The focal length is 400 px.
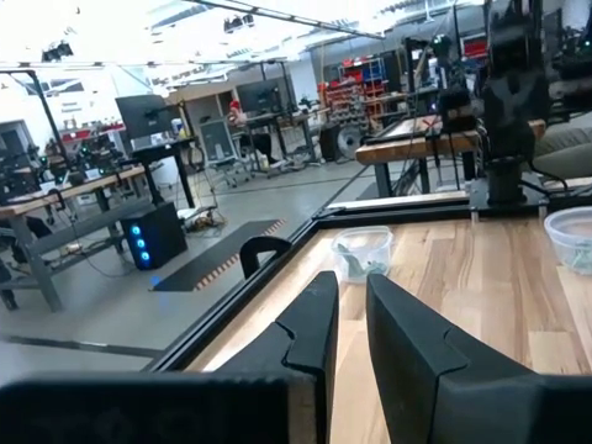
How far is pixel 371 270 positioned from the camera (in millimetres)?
586

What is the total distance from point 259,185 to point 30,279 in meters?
2.963

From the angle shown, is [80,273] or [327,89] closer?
[80,273]

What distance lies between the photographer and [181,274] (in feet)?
10.976

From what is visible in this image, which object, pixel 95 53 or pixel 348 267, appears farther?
pixel 95 53

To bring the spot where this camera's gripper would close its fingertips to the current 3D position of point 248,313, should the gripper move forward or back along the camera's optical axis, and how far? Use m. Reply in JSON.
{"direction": "forward", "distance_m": 0.464}

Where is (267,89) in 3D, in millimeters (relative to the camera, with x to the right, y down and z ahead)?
(-409, -1902, 5771)

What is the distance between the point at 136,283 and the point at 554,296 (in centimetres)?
340.4

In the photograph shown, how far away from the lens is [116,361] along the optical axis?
89.33 inches

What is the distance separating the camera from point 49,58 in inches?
195.39

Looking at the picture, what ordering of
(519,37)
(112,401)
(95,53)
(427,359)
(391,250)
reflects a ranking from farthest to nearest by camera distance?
(95,53), (391,250), (519,37), (427,359), (112,401)

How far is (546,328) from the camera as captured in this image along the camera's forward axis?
0.386 metres

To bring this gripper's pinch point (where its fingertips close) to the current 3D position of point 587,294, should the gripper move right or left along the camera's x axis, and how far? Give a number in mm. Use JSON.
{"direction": "right", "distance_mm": 308}

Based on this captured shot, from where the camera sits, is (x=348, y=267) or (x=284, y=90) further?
(x=284, y=90)

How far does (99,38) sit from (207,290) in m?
4.116

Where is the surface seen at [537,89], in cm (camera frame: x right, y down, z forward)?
(30.1, -16.6, 47.8)

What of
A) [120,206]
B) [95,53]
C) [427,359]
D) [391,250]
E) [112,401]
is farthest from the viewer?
[95,53]

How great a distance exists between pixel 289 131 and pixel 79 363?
4.461 meters

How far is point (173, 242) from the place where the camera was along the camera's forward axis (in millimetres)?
3750

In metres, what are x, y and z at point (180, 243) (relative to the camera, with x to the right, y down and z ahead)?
(-1.081, 0.204, 3.831)

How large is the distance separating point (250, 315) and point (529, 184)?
21.07 inches

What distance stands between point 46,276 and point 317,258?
3.194 meters

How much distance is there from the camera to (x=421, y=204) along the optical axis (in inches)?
31.48

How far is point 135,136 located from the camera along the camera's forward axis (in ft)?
12.618

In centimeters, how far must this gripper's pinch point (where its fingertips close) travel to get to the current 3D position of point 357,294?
45.2

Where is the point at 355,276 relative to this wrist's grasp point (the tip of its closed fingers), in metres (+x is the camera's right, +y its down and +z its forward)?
(0.072, 0.061, 0.478)

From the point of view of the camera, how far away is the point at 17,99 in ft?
14.807
